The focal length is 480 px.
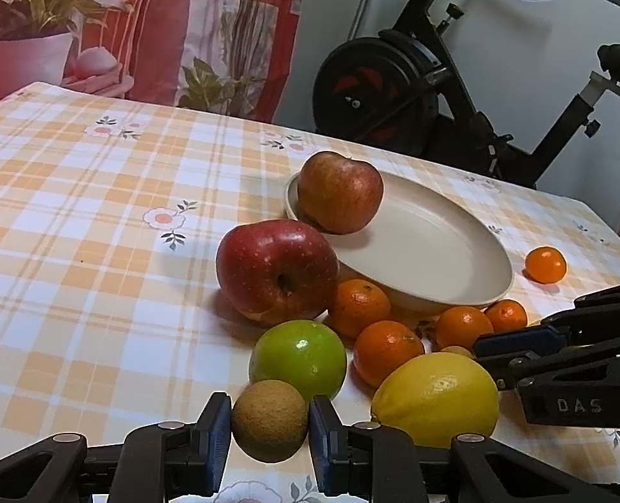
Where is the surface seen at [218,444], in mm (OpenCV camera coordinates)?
(-22, 48, 110)

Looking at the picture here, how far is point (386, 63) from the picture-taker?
4.671 feet

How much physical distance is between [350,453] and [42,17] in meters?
0.67

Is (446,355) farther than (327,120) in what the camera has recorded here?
No

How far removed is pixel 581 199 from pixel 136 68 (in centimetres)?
139.0

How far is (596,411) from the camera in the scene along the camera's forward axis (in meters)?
0.15

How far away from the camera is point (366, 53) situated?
1462 millimetres

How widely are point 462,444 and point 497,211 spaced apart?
0.50 metres

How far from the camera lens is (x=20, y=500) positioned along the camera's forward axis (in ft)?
0.19

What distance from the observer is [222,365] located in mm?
242

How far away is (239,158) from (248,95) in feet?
2.15

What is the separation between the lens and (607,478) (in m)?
0.24

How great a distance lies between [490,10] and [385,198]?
1.37 meters

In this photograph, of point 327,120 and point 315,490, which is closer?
point 315,490

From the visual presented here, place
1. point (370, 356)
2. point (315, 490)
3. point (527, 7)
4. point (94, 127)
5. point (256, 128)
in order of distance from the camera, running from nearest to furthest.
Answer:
1. point (315, 490)
2. point (370, 356)
3. point (94, 127)
4. point (256, 128)
5. point (527, 7)

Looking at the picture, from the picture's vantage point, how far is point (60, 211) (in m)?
0.31

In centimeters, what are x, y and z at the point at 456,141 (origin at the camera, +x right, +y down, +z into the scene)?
(44.3, -33.6, 136.7)

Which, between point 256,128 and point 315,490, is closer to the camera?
point 315,490

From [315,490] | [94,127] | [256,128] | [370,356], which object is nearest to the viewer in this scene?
[315,490]

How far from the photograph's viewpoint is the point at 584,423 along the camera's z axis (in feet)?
0.52

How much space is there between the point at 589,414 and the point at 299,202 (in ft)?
0.87

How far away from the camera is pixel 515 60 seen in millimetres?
1428

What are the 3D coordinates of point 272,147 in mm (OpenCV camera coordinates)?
(-40, -114, 511)
